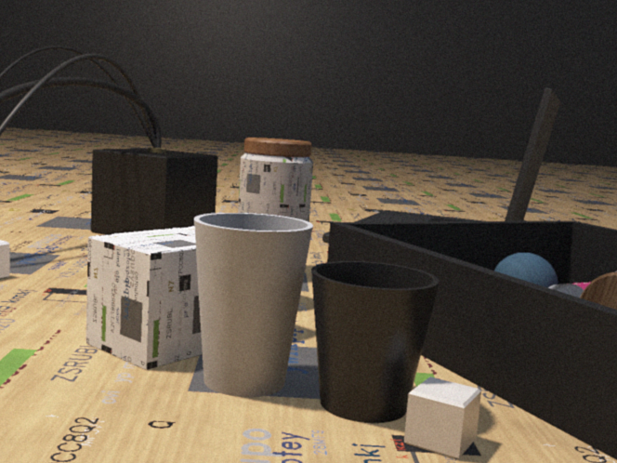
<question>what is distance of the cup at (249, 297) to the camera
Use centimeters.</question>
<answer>41.4 centimetres.</answer>
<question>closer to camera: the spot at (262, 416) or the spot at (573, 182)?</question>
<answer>The spot at (262, 416).</answer>
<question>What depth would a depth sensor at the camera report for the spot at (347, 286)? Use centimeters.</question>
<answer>38.8 centimetres.</answer>
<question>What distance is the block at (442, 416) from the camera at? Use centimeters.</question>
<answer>37.2 centimetres.</answer>
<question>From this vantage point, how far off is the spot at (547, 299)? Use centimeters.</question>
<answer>42.6 centimetres.</answer>
